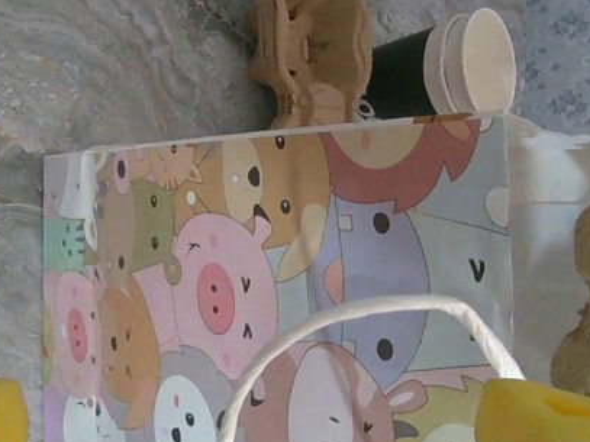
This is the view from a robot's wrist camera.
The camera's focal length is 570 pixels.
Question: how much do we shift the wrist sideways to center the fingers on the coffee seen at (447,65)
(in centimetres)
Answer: right: 14.6

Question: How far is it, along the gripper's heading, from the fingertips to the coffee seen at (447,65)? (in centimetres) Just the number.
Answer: 35.5

